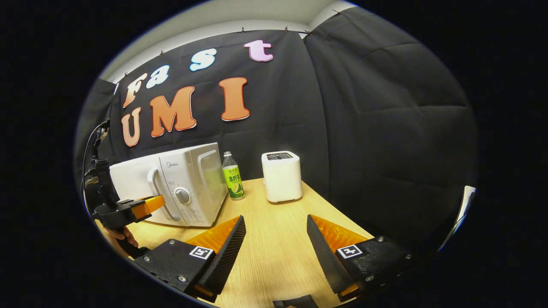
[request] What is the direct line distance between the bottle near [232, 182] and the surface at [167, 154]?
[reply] 0.290m
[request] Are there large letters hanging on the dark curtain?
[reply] Yes, large colourful letters are hanging on the dark curtain.
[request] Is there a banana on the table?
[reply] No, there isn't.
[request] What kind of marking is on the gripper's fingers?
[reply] Each one has a small black-and-white square marker, like a printed code tag.
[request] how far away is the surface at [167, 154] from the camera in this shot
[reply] 0.256m
